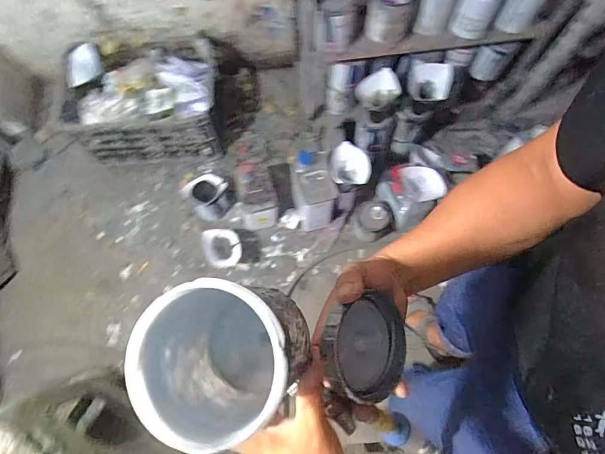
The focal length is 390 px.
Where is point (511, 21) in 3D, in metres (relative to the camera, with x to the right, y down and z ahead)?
(0.583, -0.573, 1.092)

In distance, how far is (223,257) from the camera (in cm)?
129.8

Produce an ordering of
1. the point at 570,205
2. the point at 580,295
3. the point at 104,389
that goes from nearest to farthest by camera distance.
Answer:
1. the point at 580,295
2. the point at 570,205
3. the point at 104,389

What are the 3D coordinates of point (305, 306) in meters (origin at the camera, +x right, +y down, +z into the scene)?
(0.009, 0.274, 1.356)

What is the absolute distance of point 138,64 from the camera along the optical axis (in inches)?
53.09

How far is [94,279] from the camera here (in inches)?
54.57

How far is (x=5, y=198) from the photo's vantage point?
1.447 meters

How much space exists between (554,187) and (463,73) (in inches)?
42.72

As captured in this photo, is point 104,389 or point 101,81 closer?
point 104,389

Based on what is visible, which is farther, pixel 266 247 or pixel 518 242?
pixel 266 247

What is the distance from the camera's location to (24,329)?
1331 millimetres

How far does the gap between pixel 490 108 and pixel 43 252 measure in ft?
5.748

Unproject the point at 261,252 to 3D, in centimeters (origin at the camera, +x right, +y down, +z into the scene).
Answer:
(-14.5, 9.0, 138.8)

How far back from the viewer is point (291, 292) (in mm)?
1352

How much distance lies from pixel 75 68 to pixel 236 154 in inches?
23.88

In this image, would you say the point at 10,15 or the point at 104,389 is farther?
the point at 10,15

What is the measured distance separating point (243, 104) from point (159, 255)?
67.6 cm

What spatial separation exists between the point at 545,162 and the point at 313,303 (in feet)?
3.486

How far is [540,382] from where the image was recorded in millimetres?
320

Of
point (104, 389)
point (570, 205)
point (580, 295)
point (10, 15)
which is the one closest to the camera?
point (580, 295)

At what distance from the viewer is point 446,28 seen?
1.108 meters

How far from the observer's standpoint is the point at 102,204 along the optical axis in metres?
1.453

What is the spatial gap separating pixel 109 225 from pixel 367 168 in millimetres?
958
